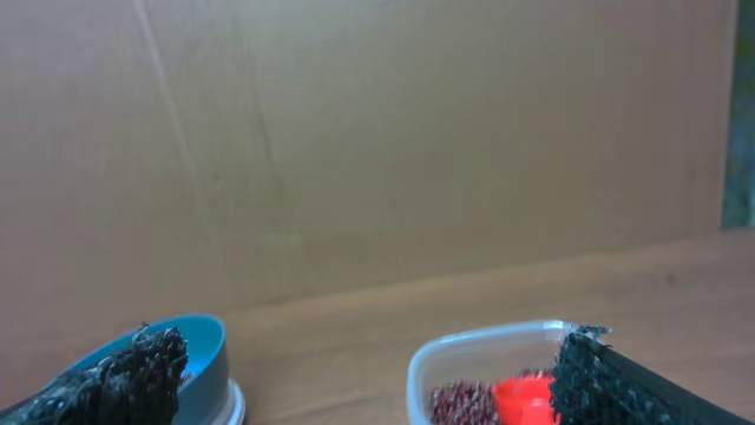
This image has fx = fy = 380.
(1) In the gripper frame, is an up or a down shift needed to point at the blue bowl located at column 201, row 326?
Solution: The gripper should go down.
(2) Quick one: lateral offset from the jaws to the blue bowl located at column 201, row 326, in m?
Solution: 0.194 m to the left, roughly.
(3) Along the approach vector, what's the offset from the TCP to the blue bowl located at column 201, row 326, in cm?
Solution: Looks like 25.9 cm.
